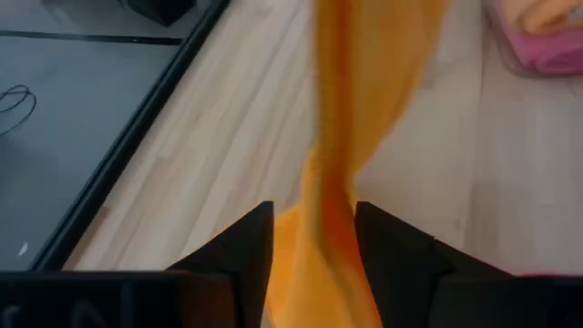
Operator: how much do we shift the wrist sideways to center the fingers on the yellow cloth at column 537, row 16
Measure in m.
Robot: Looks like 0.223 meters right.
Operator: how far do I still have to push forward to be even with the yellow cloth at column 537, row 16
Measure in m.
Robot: The yellow cloth at column 537, row 16: 0.216 meters.
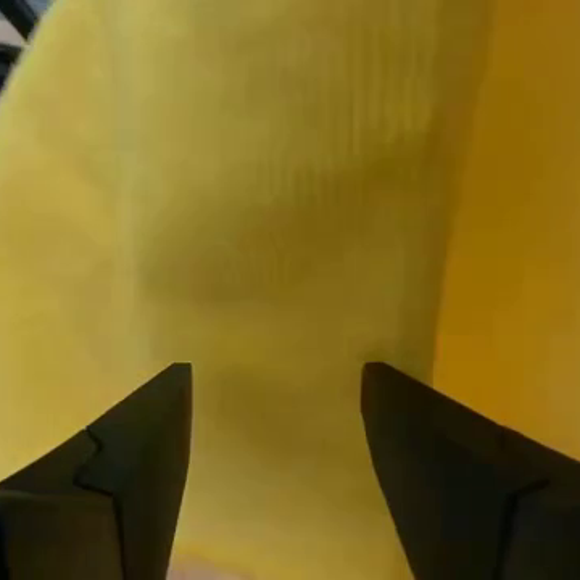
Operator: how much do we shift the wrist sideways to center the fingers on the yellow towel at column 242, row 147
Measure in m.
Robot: Looks like 0.009 meters left.
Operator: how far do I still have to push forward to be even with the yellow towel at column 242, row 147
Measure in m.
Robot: The yellow towel at column 242, row 147: 0.017 meters.
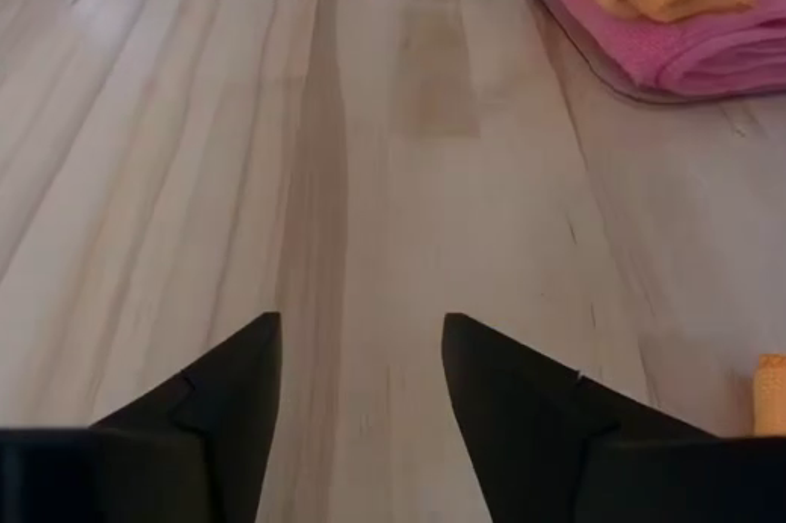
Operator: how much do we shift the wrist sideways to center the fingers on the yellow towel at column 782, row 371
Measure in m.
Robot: Looks like 0.137 meters right.
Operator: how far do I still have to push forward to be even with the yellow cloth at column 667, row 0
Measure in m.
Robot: The yellow cloth at column 667, row 0: 0.158 meters.
